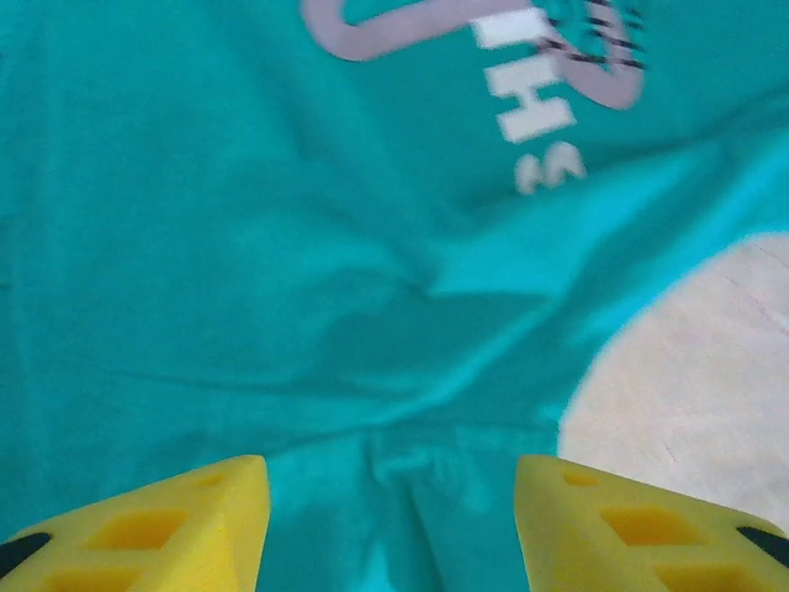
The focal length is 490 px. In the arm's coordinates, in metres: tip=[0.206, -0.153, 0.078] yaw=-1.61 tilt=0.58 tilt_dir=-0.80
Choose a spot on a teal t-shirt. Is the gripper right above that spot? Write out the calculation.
Teal t-shirt: at (338, 239)
Going straight down, the gripper lands at: (309, 405)
Gap right in the picture ≈ 0.011 m
Gap up in the picture ≈ 0.050 m
Picture right, in the arm's axes = (cos(yaw), sin(yaw)) = (cos(-1.61), sin(-1.61)) = (-0.039, -0.999)
Picture up, in the arm's axes = (-sin(yaw), cos(yaw)) = (0.999, -0.039)
Move = gap right * picture right + gap up * picture up = 0.011 * (-0.039, -0.999) + 0.050 * (0.999, -0.039) = (0.050, -0.013) m
New position = tip + move = (0.206, -0.153) + (0.050, -0.013) = (0.256, -0.166) m
Distance to move = sqrt(0.050^2 + (-0.013)^2) = 0.052 m
Lined up (within 0.02 m)? 0.052 >= 0.02, so no
